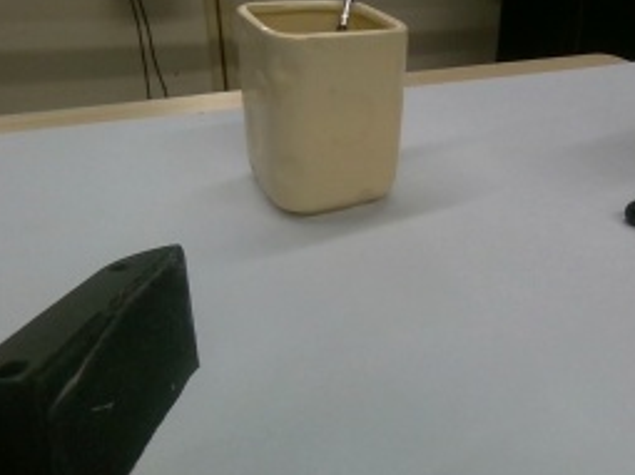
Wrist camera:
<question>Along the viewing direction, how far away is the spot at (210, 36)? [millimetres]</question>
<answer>1468</answer>
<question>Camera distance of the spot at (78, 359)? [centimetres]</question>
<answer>6.8</answer>
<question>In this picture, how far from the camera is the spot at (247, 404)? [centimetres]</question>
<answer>22.1</answer>
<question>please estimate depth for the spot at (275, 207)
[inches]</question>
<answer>13.5</answer>
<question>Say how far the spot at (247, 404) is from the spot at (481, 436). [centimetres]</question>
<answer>9.3</answer>
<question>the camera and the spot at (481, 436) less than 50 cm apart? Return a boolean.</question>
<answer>true</answer>
